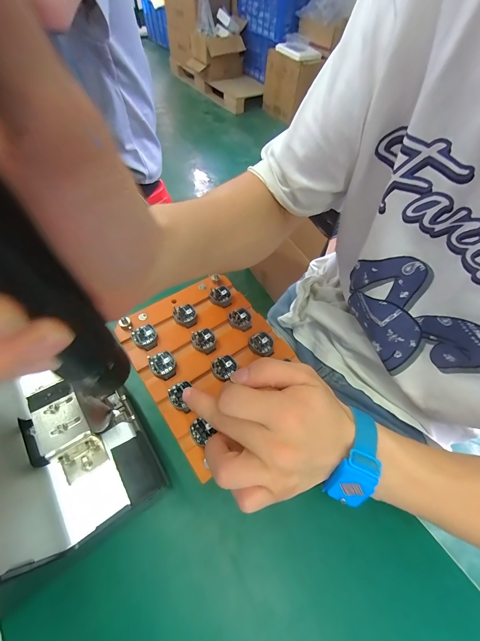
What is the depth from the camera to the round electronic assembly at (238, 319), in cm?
31.5
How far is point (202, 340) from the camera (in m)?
0.294
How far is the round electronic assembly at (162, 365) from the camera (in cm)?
27.8
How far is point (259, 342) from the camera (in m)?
0.298
